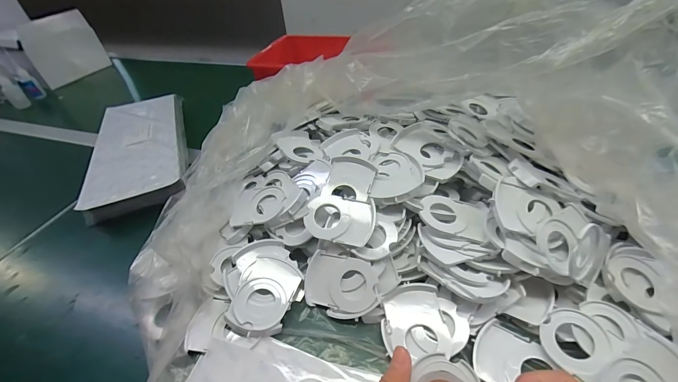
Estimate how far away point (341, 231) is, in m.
0.346
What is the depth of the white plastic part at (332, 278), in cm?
33.6
